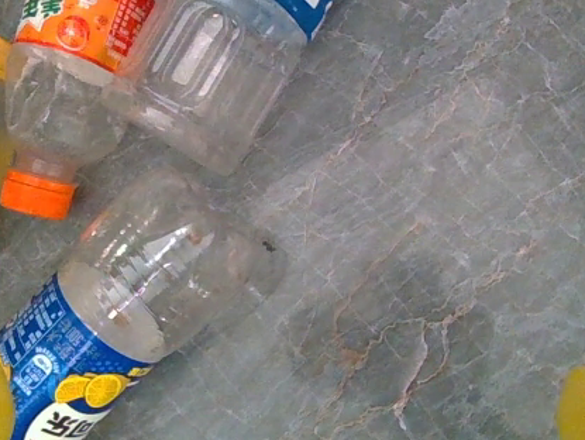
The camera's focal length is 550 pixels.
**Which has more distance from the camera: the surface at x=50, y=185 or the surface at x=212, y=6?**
The surface at x=50, y=185.

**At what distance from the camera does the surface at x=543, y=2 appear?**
24.4 cm.

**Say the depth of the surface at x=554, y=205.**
23.4 cm.

